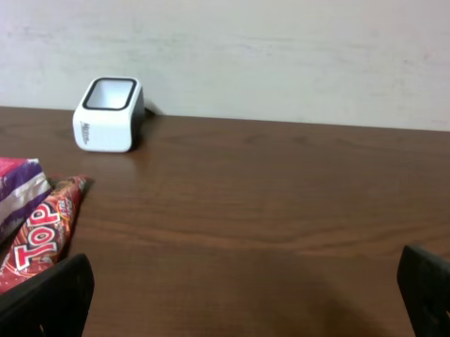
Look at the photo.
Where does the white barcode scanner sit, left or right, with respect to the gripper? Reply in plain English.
It's left for the white barcode scanner.

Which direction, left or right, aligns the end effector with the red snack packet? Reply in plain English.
The answer is left.

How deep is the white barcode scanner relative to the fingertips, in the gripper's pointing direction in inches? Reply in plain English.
Roughly 14.3 inches.

